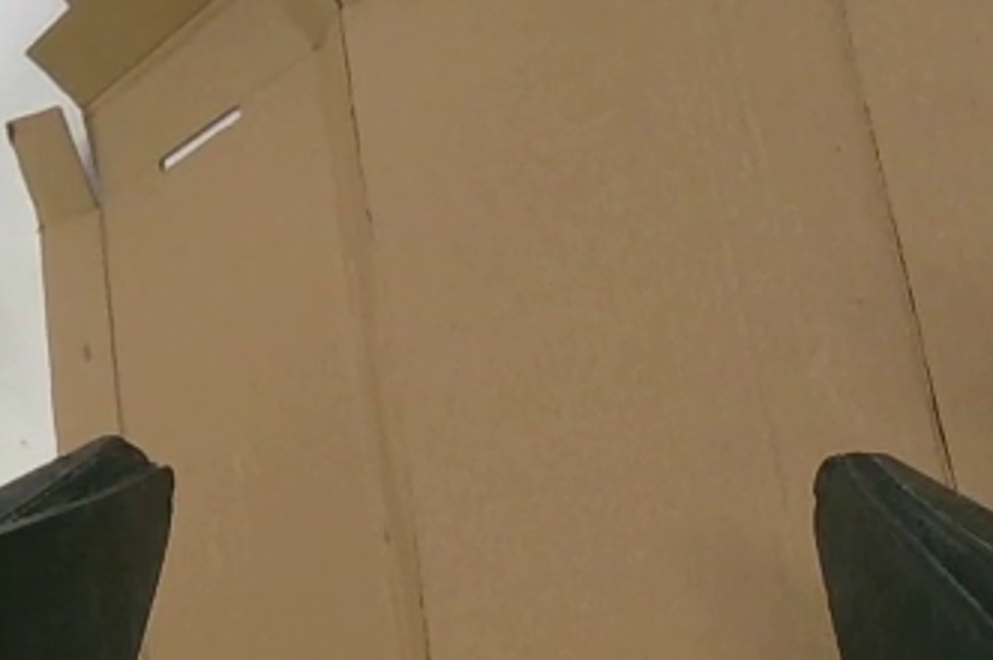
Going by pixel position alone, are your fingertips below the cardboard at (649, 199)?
Yes.
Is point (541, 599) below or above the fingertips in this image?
Point (541, 599) appears below the fingertips in the image.
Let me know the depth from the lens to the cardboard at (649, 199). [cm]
Somewhere near 25.8 centimetres.
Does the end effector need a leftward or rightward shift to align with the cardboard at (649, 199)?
Right, that's it.
